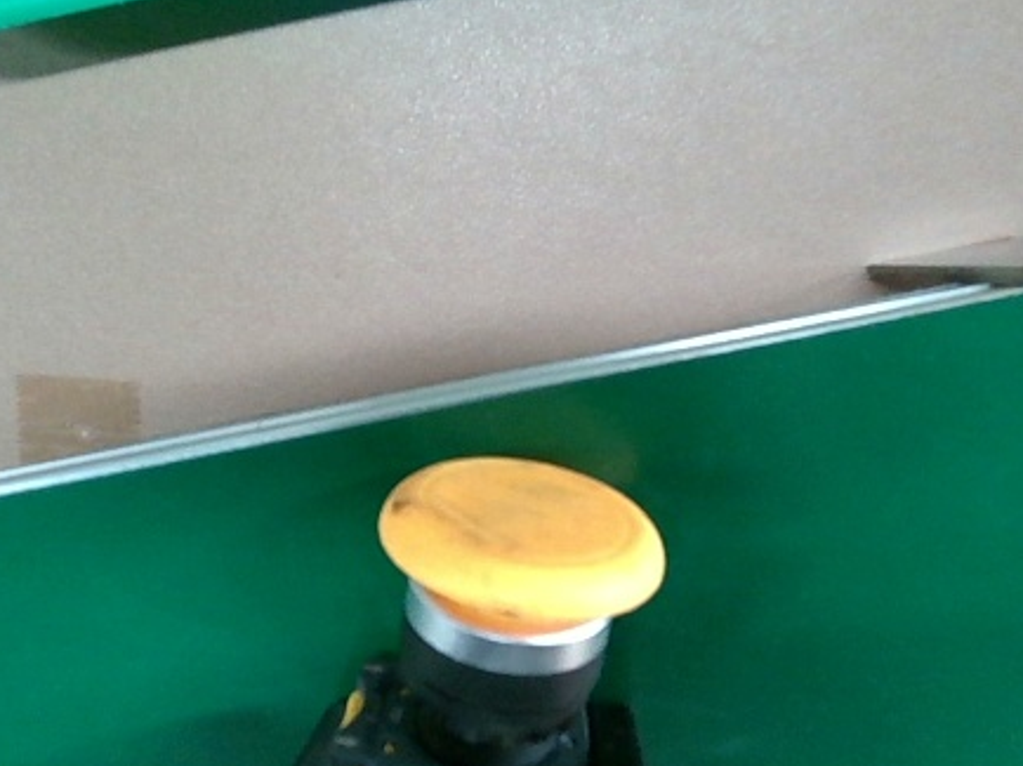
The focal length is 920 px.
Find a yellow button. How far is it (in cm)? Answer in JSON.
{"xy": [524, 547], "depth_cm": 12.3}
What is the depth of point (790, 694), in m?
0.150
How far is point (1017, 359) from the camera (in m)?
0.139
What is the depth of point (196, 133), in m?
0.202
